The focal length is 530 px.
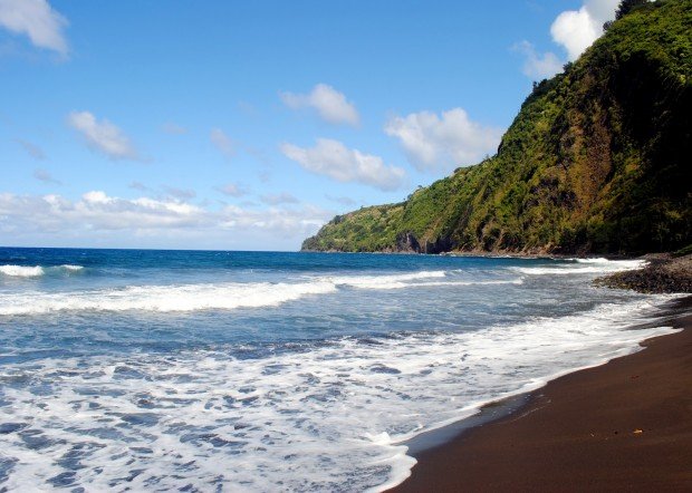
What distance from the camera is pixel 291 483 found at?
15.8 feet

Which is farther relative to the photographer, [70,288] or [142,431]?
[70,288]

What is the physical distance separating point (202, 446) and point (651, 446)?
447 cm

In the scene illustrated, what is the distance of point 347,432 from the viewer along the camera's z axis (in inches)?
251

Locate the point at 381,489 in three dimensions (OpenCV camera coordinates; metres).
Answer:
(0.30, 2.08, 4.58)

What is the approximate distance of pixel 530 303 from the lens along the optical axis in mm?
21922

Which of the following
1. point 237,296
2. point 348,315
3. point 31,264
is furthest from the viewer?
point 31,264

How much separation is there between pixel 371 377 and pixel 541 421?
3720 mm

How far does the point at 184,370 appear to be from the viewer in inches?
390

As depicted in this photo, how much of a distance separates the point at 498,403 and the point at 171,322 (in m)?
11.9

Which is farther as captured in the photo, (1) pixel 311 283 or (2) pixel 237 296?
(1) pixel 311 283

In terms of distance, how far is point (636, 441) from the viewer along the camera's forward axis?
4.79 metres

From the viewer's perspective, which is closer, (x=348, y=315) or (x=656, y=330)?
(x=656, y=330)

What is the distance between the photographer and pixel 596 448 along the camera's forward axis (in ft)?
15.7

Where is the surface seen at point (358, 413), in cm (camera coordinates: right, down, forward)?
(17, 224, 715)

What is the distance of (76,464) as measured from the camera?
5453 mm

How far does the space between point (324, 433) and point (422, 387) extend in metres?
2.60

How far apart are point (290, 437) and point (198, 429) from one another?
124 cm

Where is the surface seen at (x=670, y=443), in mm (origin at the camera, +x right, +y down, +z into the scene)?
(2769, 1682, 4555)

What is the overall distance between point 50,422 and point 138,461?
208cm

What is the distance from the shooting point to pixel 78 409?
7.39 m

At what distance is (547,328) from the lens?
14805 millimetres

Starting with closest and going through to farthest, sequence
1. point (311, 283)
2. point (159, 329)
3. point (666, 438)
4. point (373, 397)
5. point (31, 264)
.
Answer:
point (666, 438)
point (373, 397)
point (159, 329)
point (311, 283)
point (31, 264)
